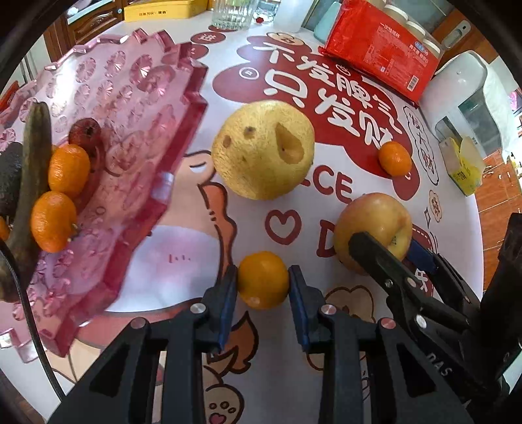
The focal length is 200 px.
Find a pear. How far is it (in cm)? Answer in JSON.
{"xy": [263, 149], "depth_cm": 10.4}
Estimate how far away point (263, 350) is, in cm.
12.5
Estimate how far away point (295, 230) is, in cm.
15.7
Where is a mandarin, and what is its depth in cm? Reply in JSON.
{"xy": [263, 280], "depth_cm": 10.7}
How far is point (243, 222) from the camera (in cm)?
14.7
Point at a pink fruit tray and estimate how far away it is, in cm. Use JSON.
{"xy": [137, 107], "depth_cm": 12.0}
